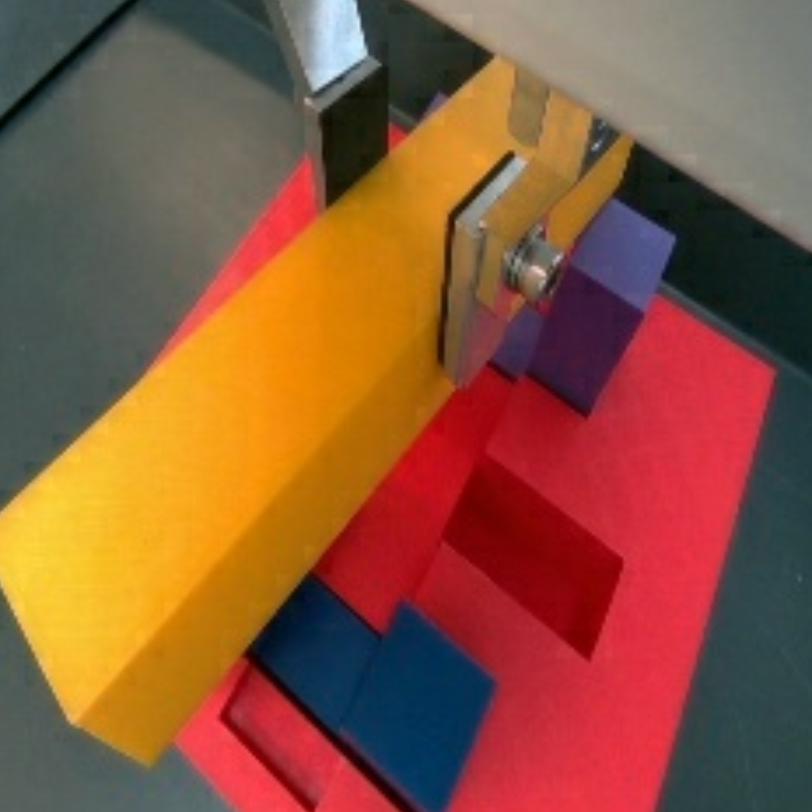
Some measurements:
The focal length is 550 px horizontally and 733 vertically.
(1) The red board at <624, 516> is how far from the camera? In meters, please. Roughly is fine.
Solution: 0.22
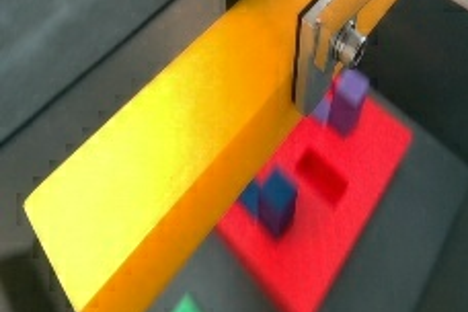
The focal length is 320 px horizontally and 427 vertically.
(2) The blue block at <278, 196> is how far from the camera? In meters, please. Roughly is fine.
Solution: 0.32
